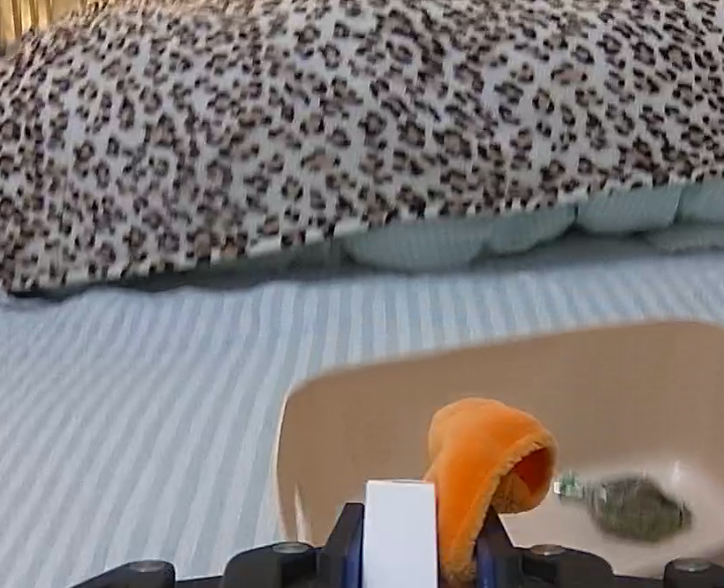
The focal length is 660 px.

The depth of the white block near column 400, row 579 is four inches.
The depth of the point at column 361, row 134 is twenty-nine inches.
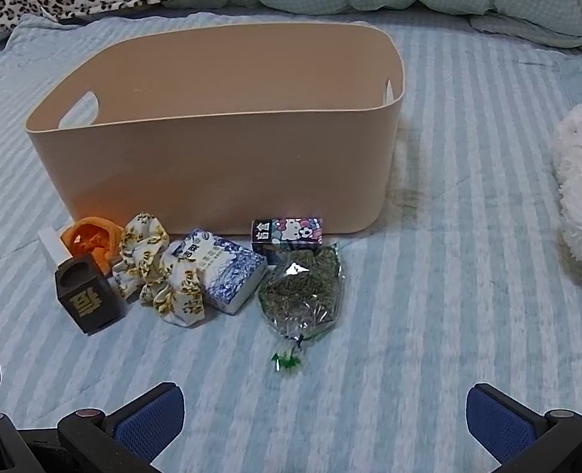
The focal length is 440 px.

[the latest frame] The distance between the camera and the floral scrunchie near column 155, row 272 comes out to twelve inches.
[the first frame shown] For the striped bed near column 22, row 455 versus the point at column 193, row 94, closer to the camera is the striped bed near column 22, row 455.
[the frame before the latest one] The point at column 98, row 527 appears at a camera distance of sixteen inches.
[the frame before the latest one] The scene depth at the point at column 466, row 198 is twenty-nine inches.
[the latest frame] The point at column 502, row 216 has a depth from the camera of fourteen inches.
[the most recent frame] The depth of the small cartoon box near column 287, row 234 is thirteen inches.
